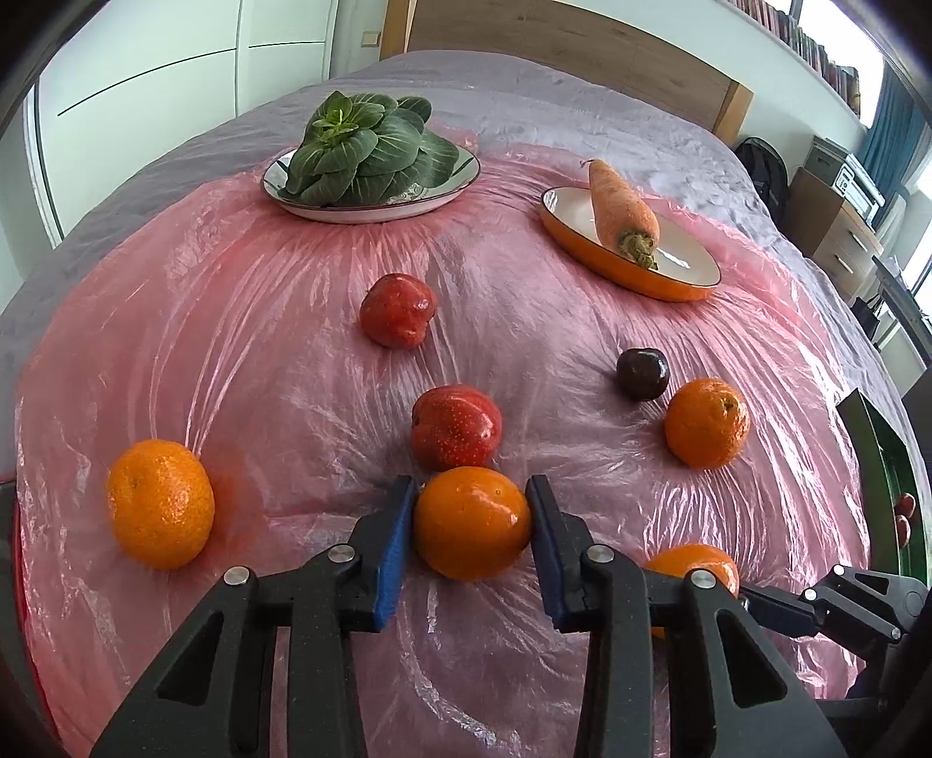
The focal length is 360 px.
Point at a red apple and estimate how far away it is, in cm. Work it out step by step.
Position in the image: (456, 427)
Opposite edges: (410, 431), (502, 423)
Apparent span = sqrt((502 - 410)**2 + (431 - 423)**2) = 92 px
Physical span ~ 3.2 cm
Distance from the camera = focal length * physical span / apparent span = 360 * 3.2 / 92 = 12.5 cm
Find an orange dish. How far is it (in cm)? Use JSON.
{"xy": [621, 273], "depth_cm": 22.0}
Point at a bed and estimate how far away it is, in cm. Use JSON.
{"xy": [583, 99], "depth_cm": 75.1}
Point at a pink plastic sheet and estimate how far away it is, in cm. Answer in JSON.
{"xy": [292, 327], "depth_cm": 14.5}
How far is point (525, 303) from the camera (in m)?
0.185
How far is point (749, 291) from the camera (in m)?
0.265
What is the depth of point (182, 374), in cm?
11.7
